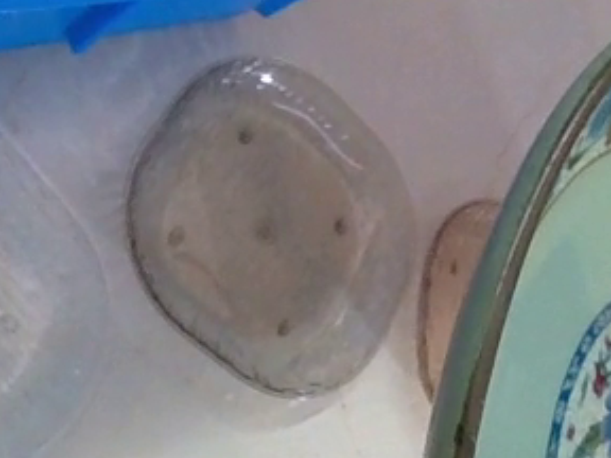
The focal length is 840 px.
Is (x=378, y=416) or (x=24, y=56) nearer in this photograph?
(x=24, y=56)

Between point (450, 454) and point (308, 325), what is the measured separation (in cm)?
31.6

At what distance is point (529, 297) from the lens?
0.380 feet

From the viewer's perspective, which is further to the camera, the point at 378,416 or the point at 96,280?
the point at 378,416

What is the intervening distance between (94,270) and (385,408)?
16.1 cm

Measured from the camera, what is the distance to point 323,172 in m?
0.419

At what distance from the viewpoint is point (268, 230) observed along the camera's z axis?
1.289 ft

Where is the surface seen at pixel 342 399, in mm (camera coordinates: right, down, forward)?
(18, 82, 401)

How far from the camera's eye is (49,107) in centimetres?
34.3

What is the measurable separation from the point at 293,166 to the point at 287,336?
82mm

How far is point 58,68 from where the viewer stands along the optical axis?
13.72 inches

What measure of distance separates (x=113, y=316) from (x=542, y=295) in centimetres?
24.9

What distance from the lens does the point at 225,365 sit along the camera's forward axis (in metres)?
0.353

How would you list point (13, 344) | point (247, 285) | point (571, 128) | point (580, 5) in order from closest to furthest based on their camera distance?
point (571, 128), point (13, 344), point (247, 285), point (580, 5)

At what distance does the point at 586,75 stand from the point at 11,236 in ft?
0.869

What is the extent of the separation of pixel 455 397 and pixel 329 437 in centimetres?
31.9

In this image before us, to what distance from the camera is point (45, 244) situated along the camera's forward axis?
33.1cm

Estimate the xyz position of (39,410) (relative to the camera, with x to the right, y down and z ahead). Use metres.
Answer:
(-0.096, 0.067, 0.318)

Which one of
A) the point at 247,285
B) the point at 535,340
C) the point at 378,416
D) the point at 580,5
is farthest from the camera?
the point at 580,5

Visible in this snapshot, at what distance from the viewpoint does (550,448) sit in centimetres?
12.5

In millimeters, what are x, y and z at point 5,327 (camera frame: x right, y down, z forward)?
(-107, 36, 317)

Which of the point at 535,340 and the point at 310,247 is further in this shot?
the point at 310,247

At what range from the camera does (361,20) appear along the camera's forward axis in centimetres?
45.6
